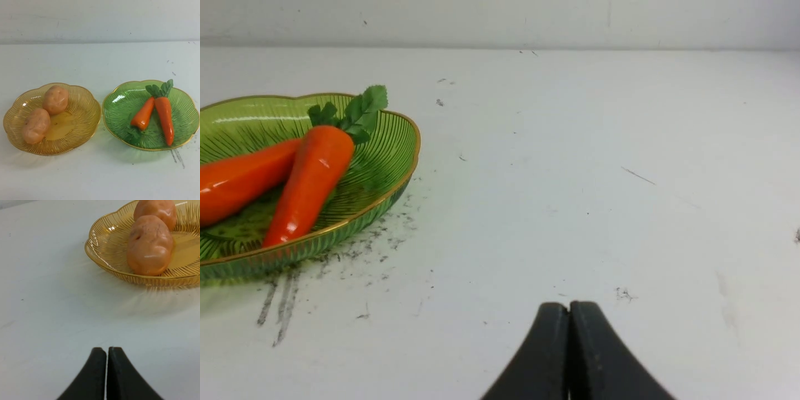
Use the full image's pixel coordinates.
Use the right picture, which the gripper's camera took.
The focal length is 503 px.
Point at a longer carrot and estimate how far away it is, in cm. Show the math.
Pixel: (311, 183)
Endpoints: (287, 182), (326, 198)
Size in pixels = sqrt((326 - 287)**2 + (198 - 182)**2) = 42 px
Physical size ~ 3.0 cm
Distance from the camera = focal length * physical size / size in pixels = 503 * 3.0 / 42 = 35.9 cm
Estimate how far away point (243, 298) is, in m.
0.320
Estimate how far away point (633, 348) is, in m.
0.294
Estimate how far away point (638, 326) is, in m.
0.309
